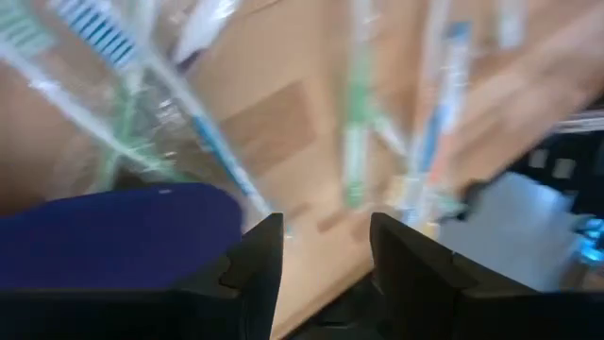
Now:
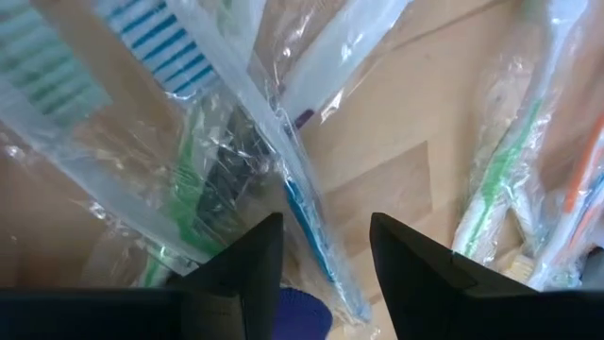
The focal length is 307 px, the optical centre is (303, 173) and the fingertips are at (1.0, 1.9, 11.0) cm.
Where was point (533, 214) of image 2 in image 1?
[400, 139]
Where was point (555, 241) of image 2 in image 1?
[424, 162]
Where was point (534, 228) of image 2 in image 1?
[403, 150]
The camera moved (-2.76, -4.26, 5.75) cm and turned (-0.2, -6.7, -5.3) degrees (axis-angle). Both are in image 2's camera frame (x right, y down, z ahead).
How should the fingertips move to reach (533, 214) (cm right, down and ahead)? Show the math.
In image 1: (400, 139)
Lens distortion: small
With the camera's turn undone = (400, 139) rotated by (0.2, 6.7, 5.3) degrees = (444, 148)
Parallax in x = 444 - 533 = -89 px
Pixels from centre = 444 - 303 = 141 px
Depth = (focal length × move right - pixels from centre × move ahead) / parallax = (307 × (-2.76) - 141 × 5.75) / (-89) = (-847.32 - 810.75) / (-89) = -1658.07 / (-89) = 18.6 cm
Right of the camera ≈ 14.1 cm
Down from the camera ≈ 2.6 cm
From the fingertips = (right, down, depth) - fingertips = (14.1, 2.6, 18.6) - (1.0, 1.9, 11.0) = (13.1, 0.7, 7.6) cm
Would closing now pinch that exact spot? no
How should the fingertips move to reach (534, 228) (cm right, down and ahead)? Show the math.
In image 1: (403, 150)
Lens distortion: small
With the camera's turn undone = (403, 150) rotated by (0.2, 6.7, 5.3) degrees = (446, 159)
Parallax in x = 446 - 534 = -88 px
Pixels from centre = 446 - 303 = 143 px
Depth = (focal length × move right - pixels from centre × move ahead) / parallax = (307 × (-2.76) - 143 × 5.75) / (-88) = (-847.32 - 822.25) / (-88) = -1669.57 / (-88) = 19.0 cm
Right of the camera ≈ 14.5 cm
Down from the camera ≈ 3.5 cm
From the fingertips = (right, down, depth) - fingertips = (14.5, 3.5, 19.0) - (1.0, 1.9, 11.0) = (13.5, 1.6, 8.0) cm
Would closing now pinch that exact spot? no
